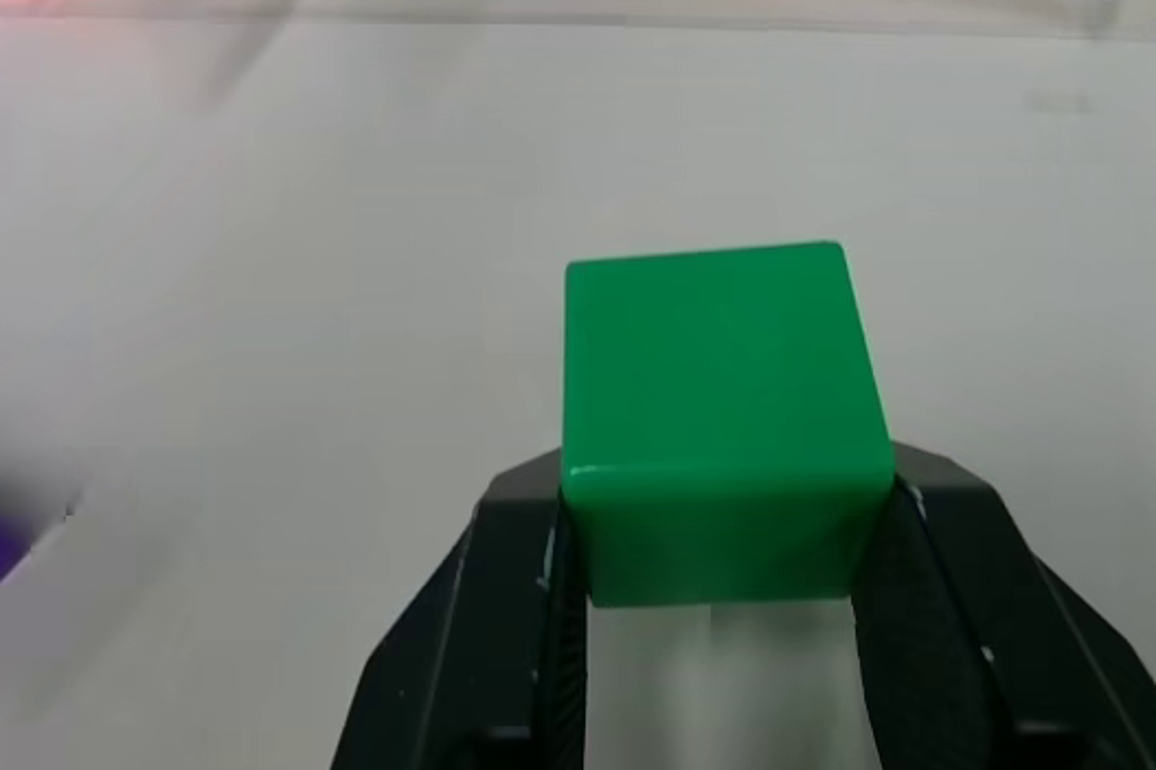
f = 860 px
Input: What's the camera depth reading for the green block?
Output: About 7.7 cm
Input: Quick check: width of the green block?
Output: About 2.9 cm
